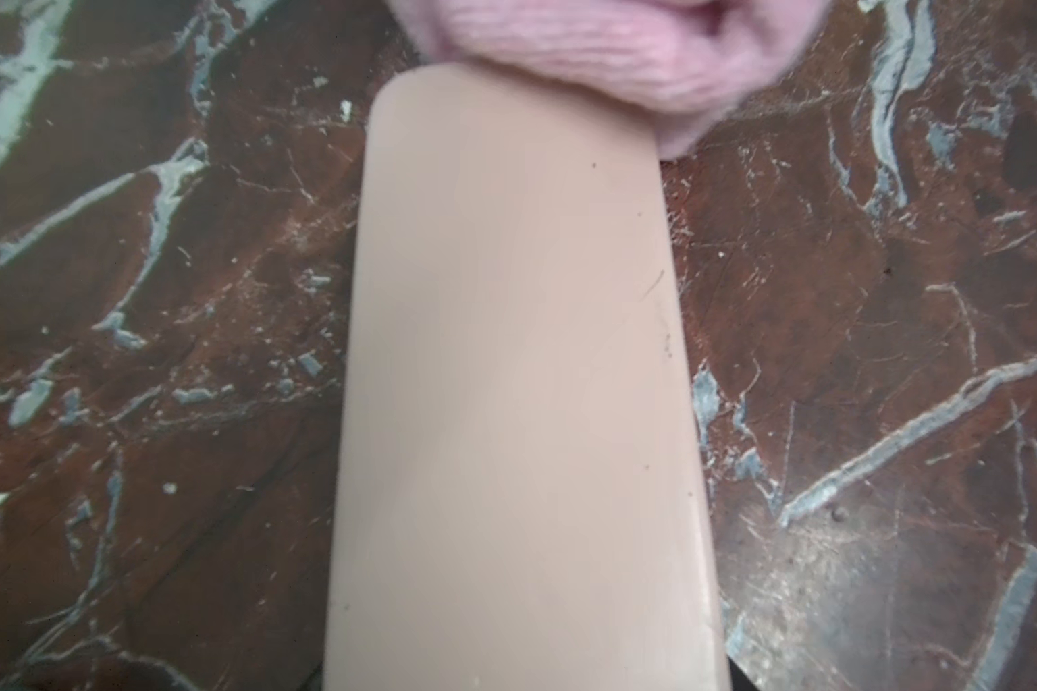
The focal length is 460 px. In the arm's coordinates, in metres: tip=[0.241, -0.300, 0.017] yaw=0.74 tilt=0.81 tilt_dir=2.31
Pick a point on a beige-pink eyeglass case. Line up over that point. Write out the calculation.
Beige-pink eyeglass case: pixel (527, 673)
Spot straight below the gripper: (524, 651)
Error right in the picture ≈ 0.001 m
Error up in the picture ≈ 0.002 m
Picture right, in the arm's axes = (cos(yaw), sin(yaw)) = (cos(0.74), sin(0.74)) = (0.738, 0.674)
Picture up, in the arm's axes = (-sin(yaw), cos(yaw)) = (-0.674, 0.738)
Move = error right × picture right + error up × picture up = 0.001 × (0.738, 0.674) + 0.002 × (-0.674, 0.738) = (-0.001, 0.002) m
Goal = tip + move = (0.241, -0.300) + (-0.001, 0.002) = (0.240, -0.298) m
Length of the move = √((-0.001)² + 0.002²) = 0.002 m
Lined up before the move (within 0.02 m)? 0.002 < 0.02, so yes
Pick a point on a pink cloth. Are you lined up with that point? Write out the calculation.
Pink cloth: pixel (680, 57)
Spot straight below the gripper: (524, 651)
Error right in the picture ≈ 0.033 m
Error up in the picture ≈ 0.108 m
Picture right, in the arm's axes = (cos(yaw), sin(yaw)) = (cos(0.74), sin(0.74)) = (0.738, 0.674)
Picture up, in the arm's axes = (-sin(yaw), cos(yaw)) = (-0.674, 0.738)
Move = error right × picture right + error up × picture up = 0.033 × (0.738, 0.674) + 0.108 × (-0.674, 0.738) = (-0.048, 0.102) m
Goal = tip + move = (0.241, -0.300) + (-0.048, 0.102) = (0.193, -0.198) m
Length of the move = √((-0.048)² + 0.102²) = 0.113 m
Lined up (within 0.02 m)? 0.113 ≥ 0.02, so no
